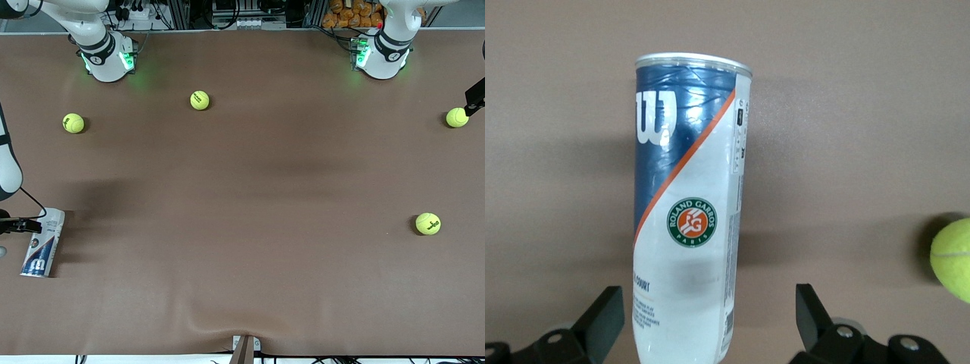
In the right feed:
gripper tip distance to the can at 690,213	45 mm
